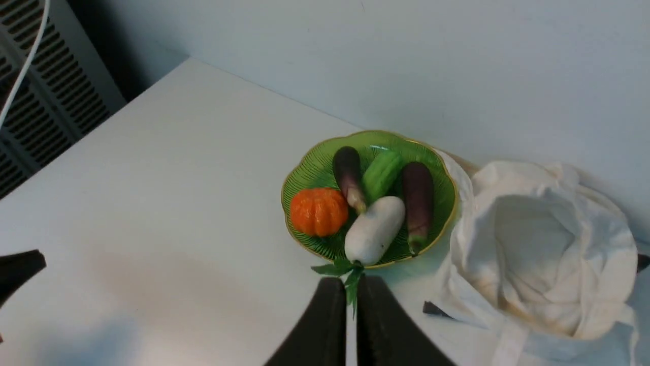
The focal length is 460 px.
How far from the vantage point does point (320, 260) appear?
0.64m

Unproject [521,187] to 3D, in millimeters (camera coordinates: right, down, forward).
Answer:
(214, -5, 529)

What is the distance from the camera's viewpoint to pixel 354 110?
2.614ft

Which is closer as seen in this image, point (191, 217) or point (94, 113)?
point (191, 217)

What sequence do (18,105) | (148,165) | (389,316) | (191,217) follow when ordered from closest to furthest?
(389,316) < (191,217) < (148,165) < (18,105)

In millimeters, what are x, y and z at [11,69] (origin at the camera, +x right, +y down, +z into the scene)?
(-644, -243, 919)

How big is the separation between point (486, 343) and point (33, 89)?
1.00m

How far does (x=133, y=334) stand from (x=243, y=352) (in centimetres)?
15.7

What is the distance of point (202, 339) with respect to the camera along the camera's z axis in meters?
0.59

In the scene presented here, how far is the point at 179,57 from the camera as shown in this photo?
3.474ft

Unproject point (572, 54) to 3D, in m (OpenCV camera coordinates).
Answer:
(0.246, -0.142, 0.480)

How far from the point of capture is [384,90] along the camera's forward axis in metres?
0.71

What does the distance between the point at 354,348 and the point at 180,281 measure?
26.6 cm

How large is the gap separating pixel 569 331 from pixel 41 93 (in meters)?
1.07

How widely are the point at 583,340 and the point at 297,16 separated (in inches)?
22.50

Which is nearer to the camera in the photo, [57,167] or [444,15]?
[444,15]

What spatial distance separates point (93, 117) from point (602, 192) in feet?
3.58

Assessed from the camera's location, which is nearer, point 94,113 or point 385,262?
point 385,262

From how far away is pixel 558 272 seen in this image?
599mm

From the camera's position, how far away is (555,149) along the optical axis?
1.939 feet

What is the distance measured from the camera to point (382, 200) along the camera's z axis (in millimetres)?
628

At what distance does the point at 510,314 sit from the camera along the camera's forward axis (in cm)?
50.6

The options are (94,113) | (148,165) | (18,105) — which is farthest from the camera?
(94,113)
